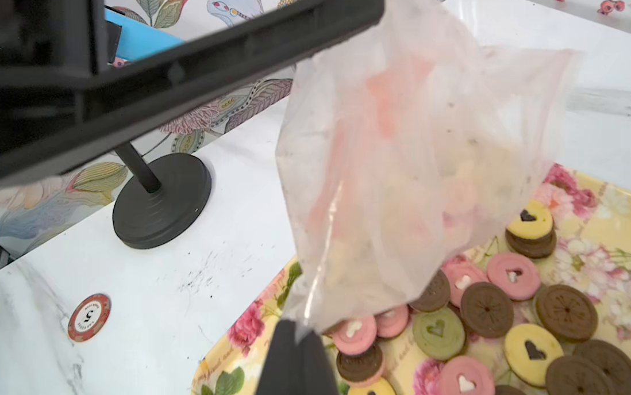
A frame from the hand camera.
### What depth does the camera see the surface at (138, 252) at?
15.4 in

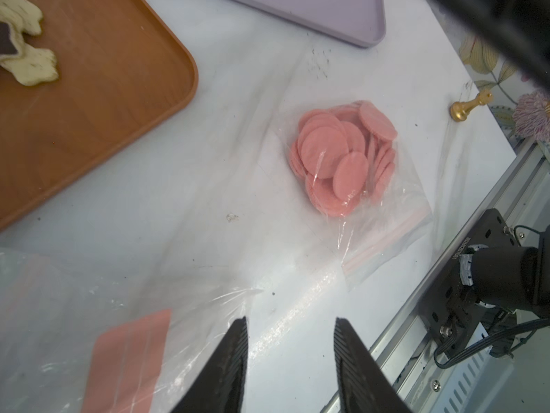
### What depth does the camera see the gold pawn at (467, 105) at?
12.2 in

